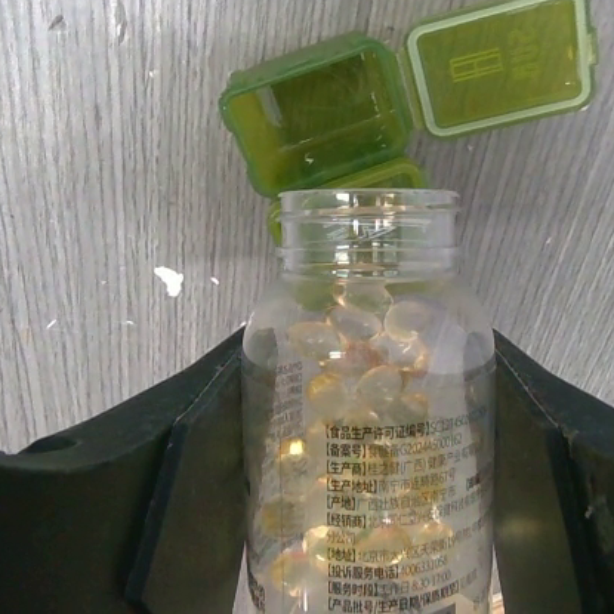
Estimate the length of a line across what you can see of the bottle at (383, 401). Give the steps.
True size ≈ 4.7 cm
Edge pixels: (243, 401), (493, 401)
Apparent size = 493 - 243 = 250 px
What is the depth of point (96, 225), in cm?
15.7
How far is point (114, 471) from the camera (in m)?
0.062
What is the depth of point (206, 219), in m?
0.163
